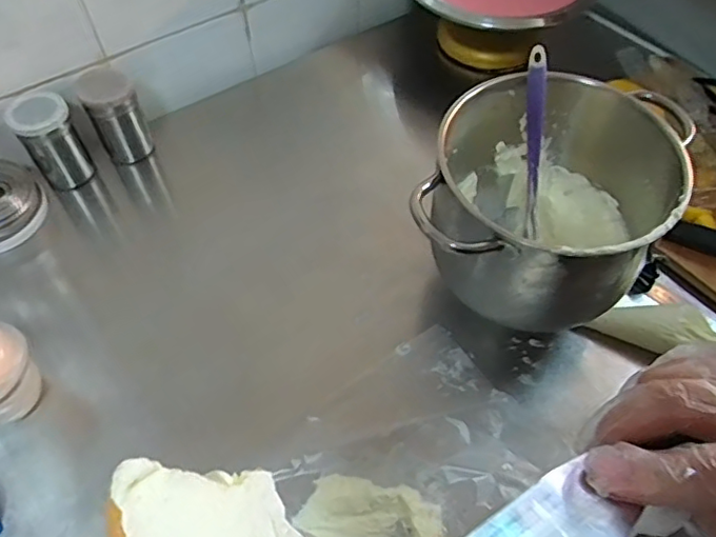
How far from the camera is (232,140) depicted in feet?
3.665

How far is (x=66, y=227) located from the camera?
898 millimetres

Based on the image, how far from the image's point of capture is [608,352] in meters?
0.675

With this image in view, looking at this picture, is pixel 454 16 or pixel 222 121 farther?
pixel 222 121

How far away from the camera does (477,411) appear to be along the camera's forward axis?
638 mm

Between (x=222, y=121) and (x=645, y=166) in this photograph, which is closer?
(x=645, y=166)

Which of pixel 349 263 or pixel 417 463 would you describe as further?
pixel 349 263

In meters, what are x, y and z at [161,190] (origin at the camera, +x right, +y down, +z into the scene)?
(-0.287, -0.115, 0.924)

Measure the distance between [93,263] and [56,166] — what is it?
0.166 meters

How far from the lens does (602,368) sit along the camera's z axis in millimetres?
661

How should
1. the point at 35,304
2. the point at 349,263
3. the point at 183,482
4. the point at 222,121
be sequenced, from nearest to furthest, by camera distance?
the point at 183,482, the point at 349,263, the point at 35,304, the point at 222,121

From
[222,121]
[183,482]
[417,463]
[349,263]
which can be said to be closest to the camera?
[183,482]

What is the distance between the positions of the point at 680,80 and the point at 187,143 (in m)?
0.799

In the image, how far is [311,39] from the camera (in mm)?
994

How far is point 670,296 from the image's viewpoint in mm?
718

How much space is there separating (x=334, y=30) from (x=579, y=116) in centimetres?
51.0

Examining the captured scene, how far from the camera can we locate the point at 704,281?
710mm

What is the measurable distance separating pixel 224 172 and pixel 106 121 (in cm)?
35.4

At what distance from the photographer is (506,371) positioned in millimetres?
671

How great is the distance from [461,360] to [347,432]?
0.483ft

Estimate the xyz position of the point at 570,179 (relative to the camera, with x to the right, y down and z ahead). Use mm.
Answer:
(246, -103, 699)

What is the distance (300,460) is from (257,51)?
615 mm

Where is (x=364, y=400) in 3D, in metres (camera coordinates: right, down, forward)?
(0.008, 0.138, 0.643)
